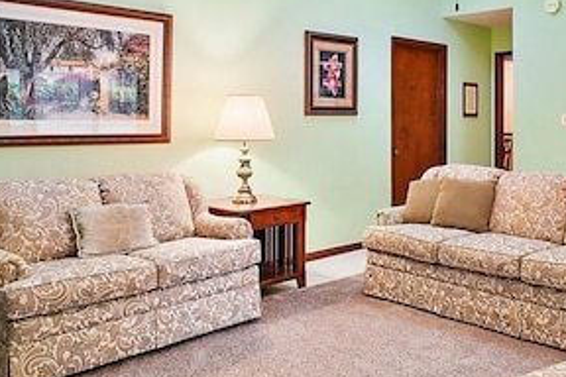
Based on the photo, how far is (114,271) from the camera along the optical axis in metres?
3.32

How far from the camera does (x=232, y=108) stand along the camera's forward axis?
444cm

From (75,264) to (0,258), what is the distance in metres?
0.39

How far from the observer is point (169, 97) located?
4.49 metres

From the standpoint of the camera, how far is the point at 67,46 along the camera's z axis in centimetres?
403

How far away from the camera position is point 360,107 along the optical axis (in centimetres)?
561

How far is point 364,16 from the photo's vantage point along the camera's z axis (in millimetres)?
5534

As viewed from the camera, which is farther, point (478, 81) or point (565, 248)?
point (478, 81)

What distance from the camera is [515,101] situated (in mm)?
5622

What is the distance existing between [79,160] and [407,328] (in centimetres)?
230

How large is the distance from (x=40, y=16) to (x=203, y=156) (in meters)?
1.42

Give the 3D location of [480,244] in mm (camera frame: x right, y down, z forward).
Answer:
(1188, 337, 3593)

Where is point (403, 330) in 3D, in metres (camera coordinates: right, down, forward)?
(0.72, 0.82, 3.60)

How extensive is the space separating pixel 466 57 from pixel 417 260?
3.49 metres

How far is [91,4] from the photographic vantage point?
4.07 metres

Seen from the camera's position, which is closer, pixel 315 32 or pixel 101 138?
pixel 101 138

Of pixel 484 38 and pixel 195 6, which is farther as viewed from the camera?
pixel 484 38

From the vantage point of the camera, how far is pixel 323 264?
5.32 m

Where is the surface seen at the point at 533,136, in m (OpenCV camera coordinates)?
(2.38, -0.49, 5.52)

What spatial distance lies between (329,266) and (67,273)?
2.46 m

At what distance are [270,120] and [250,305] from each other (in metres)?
1.54

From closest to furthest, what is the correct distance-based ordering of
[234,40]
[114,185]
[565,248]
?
[565,248], [114,185], [234,40]

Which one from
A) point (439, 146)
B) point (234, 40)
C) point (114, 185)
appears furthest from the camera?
point (439, 146)
